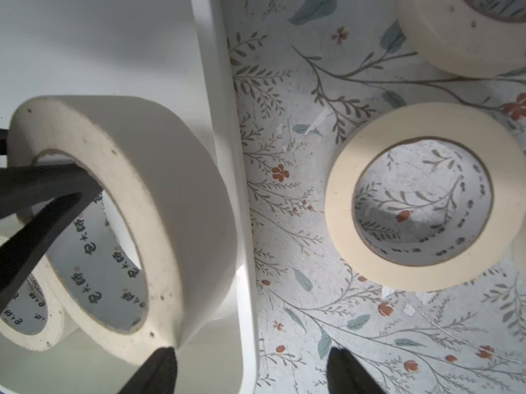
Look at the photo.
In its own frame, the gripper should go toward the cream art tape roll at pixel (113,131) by 5.2 cm to the left and 7.0 cm up.
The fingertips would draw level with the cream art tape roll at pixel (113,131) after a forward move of 3.3 cm.
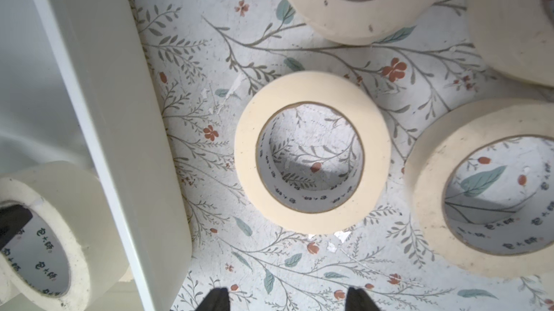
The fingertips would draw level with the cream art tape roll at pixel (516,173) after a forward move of 10.3 cm.
